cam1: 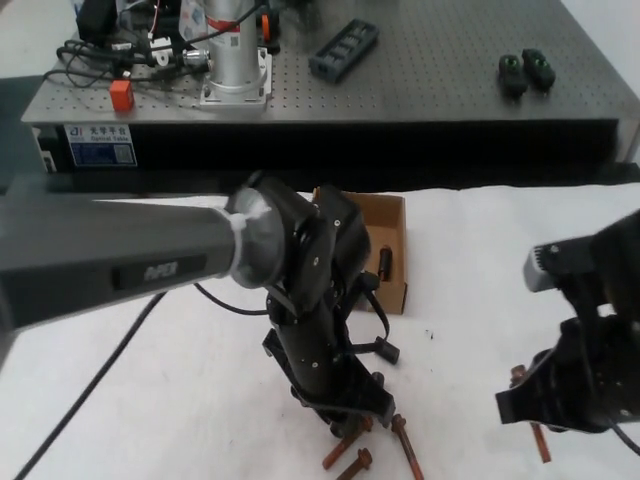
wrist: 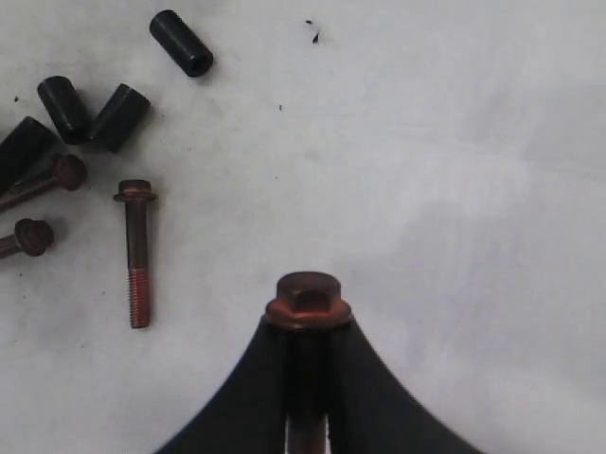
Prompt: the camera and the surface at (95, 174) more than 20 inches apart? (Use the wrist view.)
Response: no

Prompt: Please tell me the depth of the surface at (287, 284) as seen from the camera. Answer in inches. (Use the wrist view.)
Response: 4.1 inches

